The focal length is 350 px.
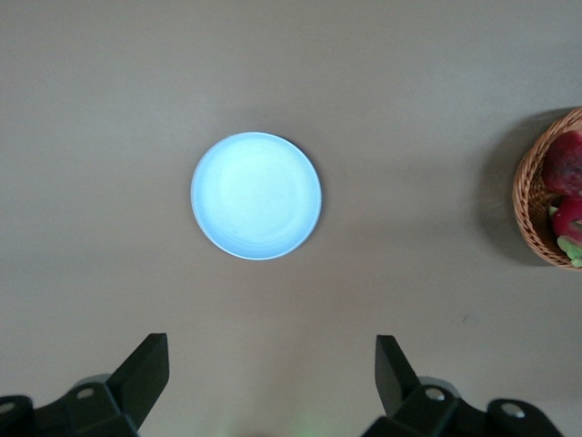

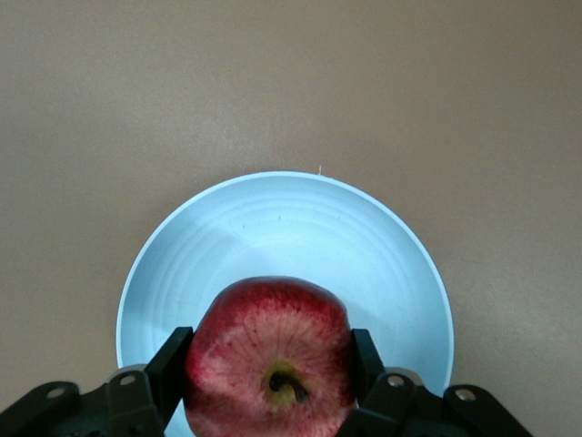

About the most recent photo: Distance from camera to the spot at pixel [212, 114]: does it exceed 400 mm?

nope

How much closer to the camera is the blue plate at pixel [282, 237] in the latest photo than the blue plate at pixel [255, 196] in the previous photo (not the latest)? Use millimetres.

334

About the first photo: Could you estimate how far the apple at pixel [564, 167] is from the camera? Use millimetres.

448

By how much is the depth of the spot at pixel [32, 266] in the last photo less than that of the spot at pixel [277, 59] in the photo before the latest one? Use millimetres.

281

